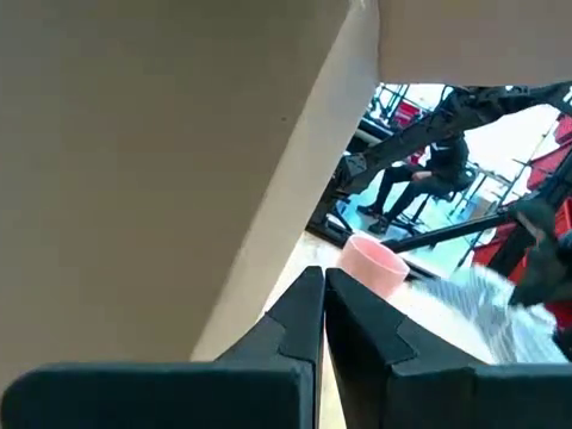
> So how far away from us is the point at [274, 81] in this picture?
10.4 cm.
> Find the depth of the point at [344, 329].
8.0 cm.
> Is the point at [317, 321] further away from the camera than the point at [221, 78]? True or false?
False.
